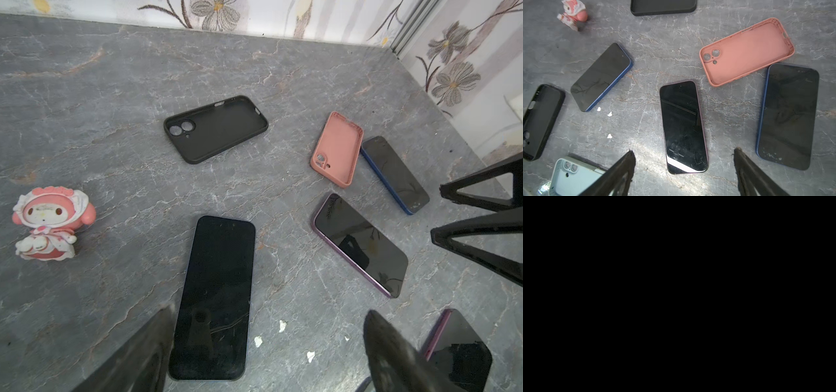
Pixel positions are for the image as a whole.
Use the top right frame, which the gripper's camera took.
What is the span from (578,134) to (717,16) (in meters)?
0.37

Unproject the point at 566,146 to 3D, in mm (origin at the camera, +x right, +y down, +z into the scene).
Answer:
(-249, 104, 235)

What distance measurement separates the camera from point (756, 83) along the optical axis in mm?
195

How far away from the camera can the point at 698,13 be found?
23.2 centimetres

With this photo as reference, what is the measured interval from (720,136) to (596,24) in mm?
370

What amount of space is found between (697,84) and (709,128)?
0.255 ft

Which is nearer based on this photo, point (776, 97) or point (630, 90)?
point (776, 97)

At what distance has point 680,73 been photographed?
0.720ft

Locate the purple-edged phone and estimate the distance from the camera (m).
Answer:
[683, 125], 0.198 m

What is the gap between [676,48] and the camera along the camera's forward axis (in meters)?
0.23

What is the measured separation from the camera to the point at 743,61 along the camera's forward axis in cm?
20.2

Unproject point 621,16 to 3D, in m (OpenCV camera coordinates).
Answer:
(-0.147, -0.173, 0.263)

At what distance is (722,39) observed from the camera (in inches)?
8.15

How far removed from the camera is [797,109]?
0.561 ft

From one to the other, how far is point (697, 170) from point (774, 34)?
0.26 meters

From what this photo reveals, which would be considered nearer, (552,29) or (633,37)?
(633,37)

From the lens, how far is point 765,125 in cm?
17.5

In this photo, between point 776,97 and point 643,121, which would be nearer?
point 776,97
